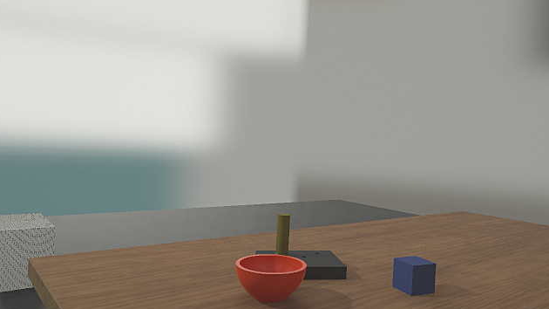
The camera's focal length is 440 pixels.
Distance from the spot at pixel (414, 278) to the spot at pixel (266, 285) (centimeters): 21
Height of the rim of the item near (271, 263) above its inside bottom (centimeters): 4
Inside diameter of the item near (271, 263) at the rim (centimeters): 8
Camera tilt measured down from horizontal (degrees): 2
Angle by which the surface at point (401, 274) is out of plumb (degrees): 0
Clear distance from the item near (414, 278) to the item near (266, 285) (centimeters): 14
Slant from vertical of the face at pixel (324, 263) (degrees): 89
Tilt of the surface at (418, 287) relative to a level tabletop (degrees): 90
